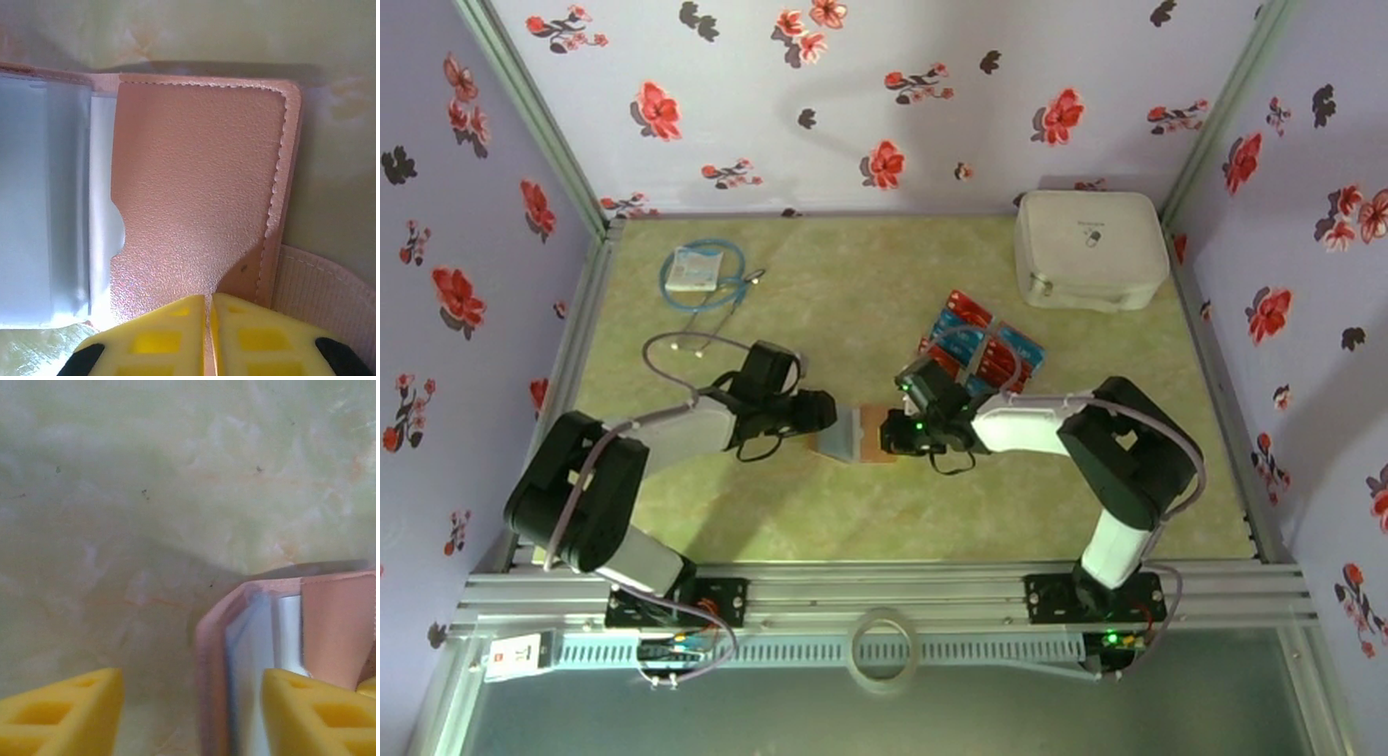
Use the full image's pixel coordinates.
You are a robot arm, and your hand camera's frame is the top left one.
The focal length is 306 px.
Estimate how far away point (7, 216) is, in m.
0.11
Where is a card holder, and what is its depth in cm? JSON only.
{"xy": [193, 180], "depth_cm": 8.9}
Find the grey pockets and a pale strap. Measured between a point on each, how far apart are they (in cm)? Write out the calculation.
Grey pockets: pixel (21, 196), depth ≈ 10.7 cm
Pale strap: pixel (342, 301), depth ≈ 7.4 cm
Offset in the image plane ≈ 10.2 cm
Depth offset = 10.7 - 7.4 = 3.3 cm
Distance = sqrt(offset in the image plane^2 + depth offset^2) = sqrt(10.2^2 + 3.3^2) = 10.7 cm
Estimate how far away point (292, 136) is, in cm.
7.4
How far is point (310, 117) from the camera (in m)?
0.07
